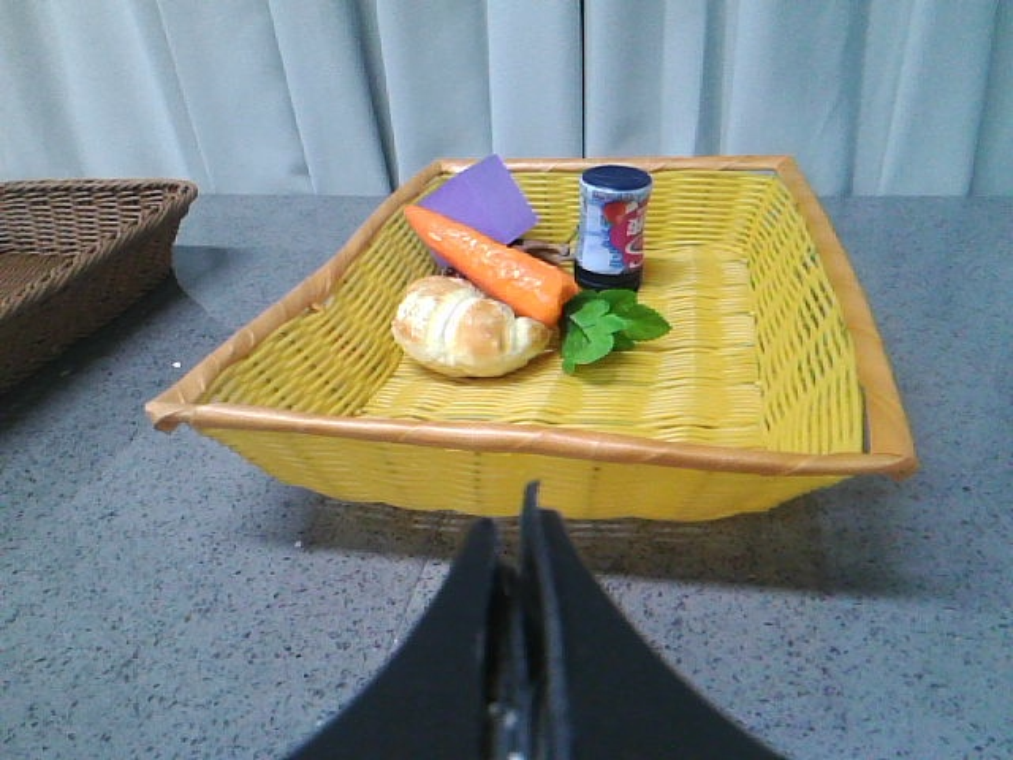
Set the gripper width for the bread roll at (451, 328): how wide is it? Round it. Roughly 0.05 meters
